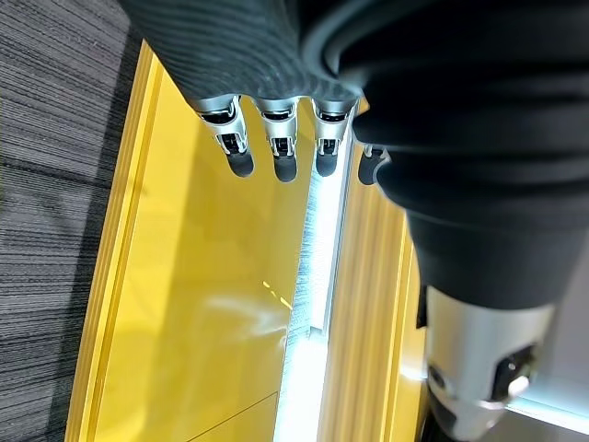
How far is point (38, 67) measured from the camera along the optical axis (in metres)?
0.42

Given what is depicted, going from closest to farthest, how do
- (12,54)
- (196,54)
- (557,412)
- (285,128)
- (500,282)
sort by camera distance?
1. (500,282)
2. (196,54)
3. (285,128)
4. (12,54)
5. (557,412)

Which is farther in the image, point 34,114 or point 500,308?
point 34,114

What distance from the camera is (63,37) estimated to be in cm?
44.3

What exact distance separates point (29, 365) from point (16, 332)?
56mm

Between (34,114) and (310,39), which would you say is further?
(34,114)

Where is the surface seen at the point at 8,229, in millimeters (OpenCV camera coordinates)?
(-413, -11, 405)

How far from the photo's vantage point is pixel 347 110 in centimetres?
12.6

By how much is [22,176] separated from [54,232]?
0.09 m

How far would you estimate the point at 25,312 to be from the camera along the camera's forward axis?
0.42m

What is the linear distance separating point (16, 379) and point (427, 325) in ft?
1.96

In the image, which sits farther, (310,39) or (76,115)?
(76,115)

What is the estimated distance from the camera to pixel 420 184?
0.194 ft

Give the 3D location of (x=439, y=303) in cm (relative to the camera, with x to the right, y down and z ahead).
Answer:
(3.5, 1.7, 7.4)

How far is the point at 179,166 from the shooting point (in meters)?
0.34

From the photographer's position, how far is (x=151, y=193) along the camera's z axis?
308mm

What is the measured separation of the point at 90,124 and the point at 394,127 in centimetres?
57.6

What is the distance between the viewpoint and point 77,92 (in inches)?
18.08

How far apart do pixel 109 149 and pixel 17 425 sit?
45.5 cm

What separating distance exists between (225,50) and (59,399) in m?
0.63

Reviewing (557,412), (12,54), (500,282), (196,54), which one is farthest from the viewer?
(557,412)

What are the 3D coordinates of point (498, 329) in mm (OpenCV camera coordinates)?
(46, 22, 68)

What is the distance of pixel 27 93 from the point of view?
413mm
